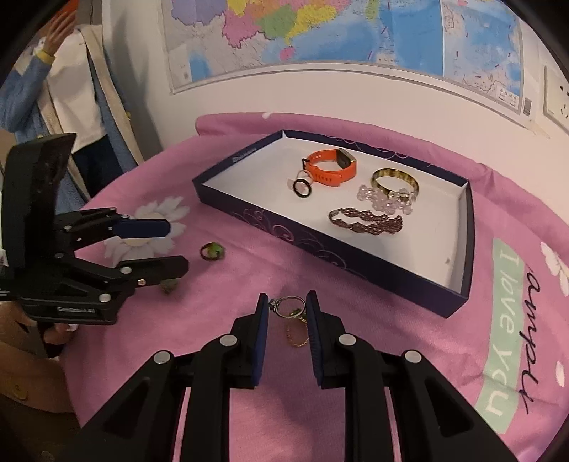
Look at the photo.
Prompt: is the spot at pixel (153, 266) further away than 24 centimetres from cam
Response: Nope

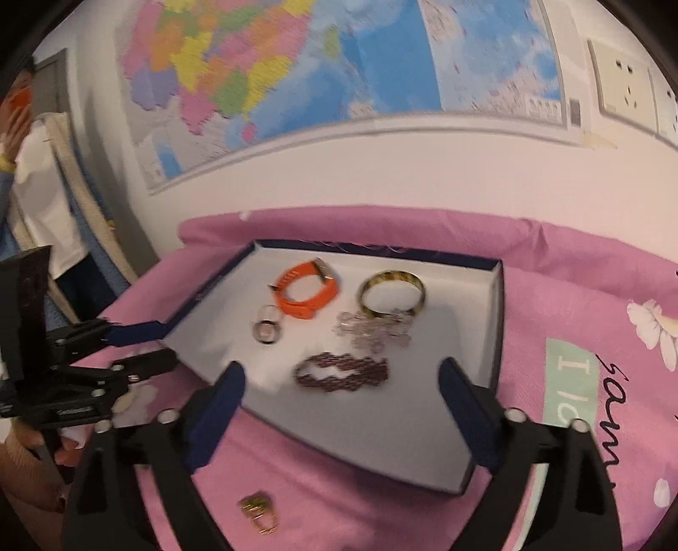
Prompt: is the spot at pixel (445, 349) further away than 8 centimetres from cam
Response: Yep

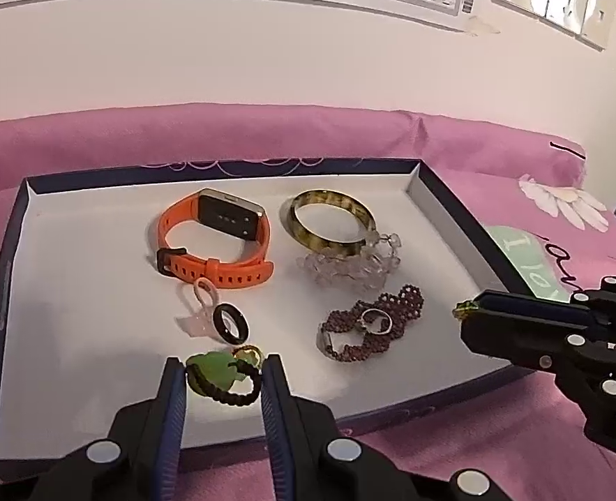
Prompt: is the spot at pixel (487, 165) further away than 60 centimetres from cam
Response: Nope

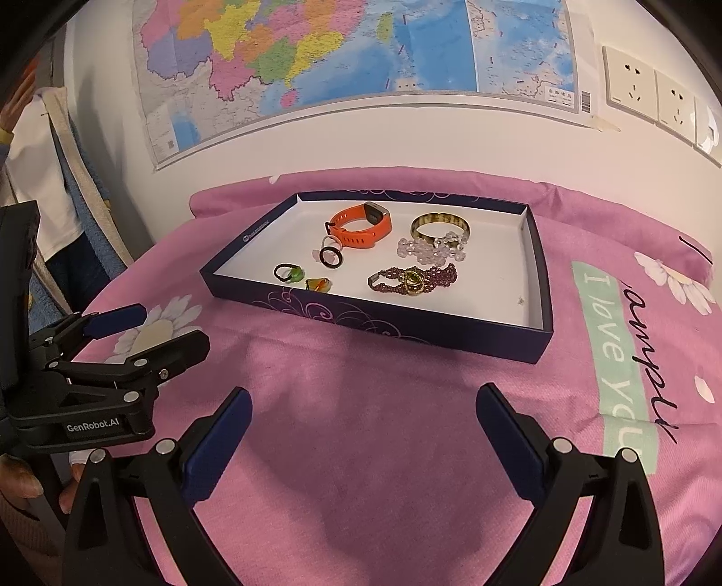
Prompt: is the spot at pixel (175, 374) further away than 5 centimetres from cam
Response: Yep

